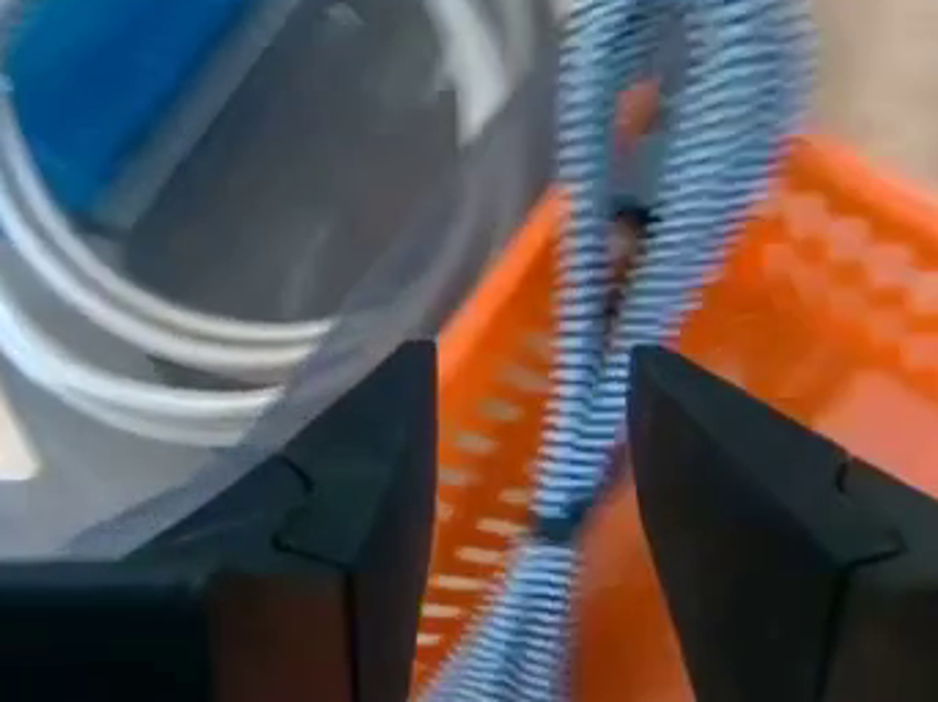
- Camera view: the orange plastic basket seen at (900, 357) left or right of the gripper? Reply in plain English.
- The orange plastic basket seen at (900, 357)? right.
- Teleop check — nudging the hand 2 in forward, would it still be short of the orange plastic basket seen at (900, 357)? True or false?
- False
